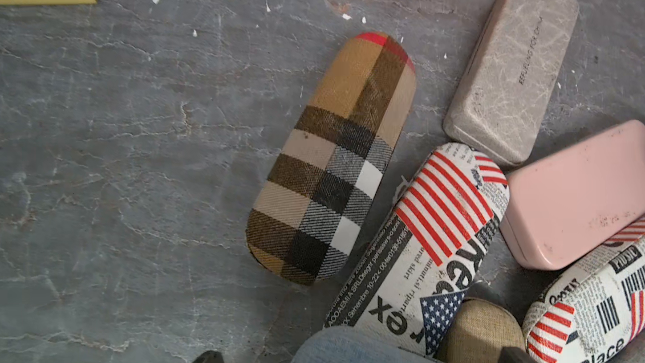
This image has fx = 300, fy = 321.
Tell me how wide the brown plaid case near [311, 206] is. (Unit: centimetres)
around 5.8 cm
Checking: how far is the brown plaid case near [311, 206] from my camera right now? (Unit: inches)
around 6.3 in
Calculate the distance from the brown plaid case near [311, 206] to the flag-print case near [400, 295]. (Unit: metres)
around 0.067 m
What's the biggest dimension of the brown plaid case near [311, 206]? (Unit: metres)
around 0.158 m
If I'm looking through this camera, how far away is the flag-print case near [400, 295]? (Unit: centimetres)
around 16.4 cm
